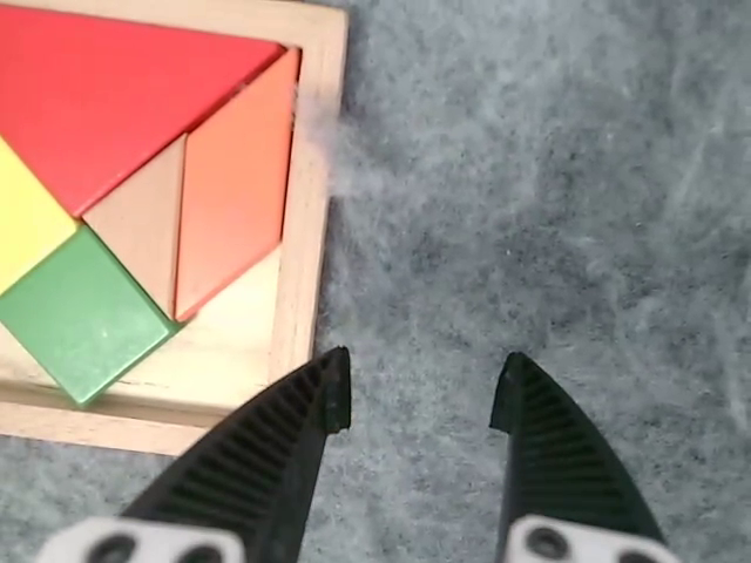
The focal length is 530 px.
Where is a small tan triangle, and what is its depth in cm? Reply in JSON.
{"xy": [140, 229], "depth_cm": 14.8}
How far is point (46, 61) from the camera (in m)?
0.140
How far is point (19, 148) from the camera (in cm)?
14.4
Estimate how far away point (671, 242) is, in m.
0.150
